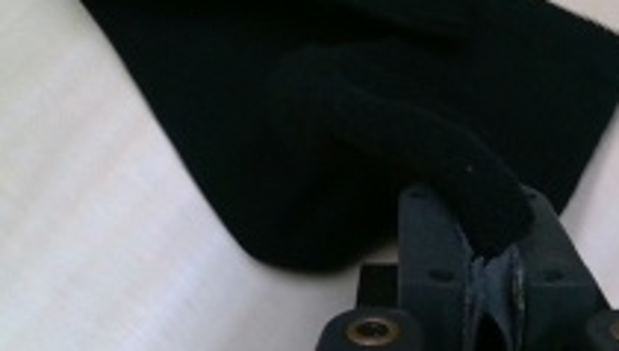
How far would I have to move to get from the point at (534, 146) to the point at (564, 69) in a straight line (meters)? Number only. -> 0.033
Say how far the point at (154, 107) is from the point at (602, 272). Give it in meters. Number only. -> 0.149
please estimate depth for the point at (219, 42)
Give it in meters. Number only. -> 0.224
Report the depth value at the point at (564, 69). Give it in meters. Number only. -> 0.210
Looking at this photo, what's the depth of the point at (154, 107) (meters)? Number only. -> 0.216
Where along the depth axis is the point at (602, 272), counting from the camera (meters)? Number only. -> 0.180
